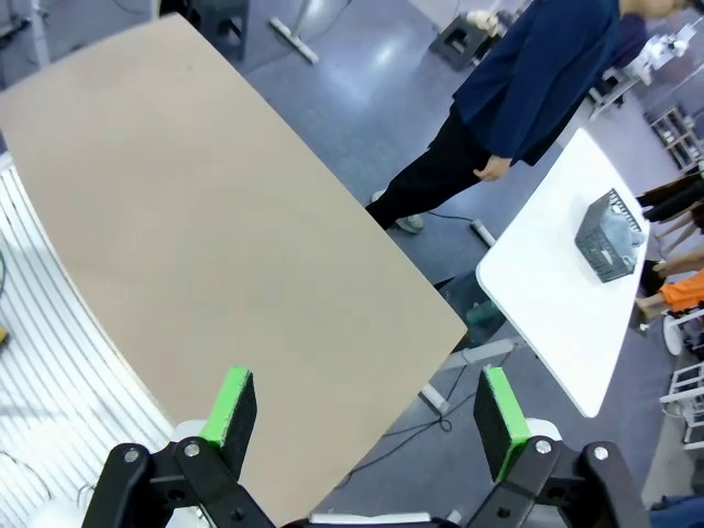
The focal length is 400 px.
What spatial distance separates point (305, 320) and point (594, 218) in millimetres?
1041

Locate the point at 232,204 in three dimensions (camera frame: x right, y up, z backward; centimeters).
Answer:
(-24.8, 14.1, -78.5)

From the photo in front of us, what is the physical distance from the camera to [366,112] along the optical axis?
7.572ft

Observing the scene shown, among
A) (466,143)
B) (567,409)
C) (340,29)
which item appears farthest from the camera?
(340,29)

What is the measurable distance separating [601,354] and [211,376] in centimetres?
111.7

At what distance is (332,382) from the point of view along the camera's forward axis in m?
0.736

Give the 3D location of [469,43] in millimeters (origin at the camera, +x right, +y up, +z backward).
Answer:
(910, 1810, -2700)

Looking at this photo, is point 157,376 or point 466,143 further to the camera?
point 466,143

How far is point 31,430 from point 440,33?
3.436 m

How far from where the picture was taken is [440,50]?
2.883 m

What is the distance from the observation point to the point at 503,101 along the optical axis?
1.033 m

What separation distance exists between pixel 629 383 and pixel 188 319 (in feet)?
10.022

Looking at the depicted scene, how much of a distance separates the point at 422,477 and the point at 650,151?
560.2 centimetres

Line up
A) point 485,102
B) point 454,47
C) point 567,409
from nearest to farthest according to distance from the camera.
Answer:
point 485,102, point 567,409, point 454,47

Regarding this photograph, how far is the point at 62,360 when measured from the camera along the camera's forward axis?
66.2 cm

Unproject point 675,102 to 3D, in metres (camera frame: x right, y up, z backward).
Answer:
(5.271, 2.780, -4.524)

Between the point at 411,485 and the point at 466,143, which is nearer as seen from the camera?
the point at 466,143

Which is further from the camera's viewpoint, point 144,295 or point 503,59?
point 503,59

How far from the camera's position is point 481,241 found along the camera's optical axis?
7.449ft

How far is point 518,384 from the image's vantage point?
2.009 meters

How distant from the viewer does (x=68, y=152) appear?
0.675m

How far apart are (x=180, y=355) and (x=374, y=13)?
3181 millimetres

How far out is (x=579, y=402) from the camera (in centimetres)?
97.7
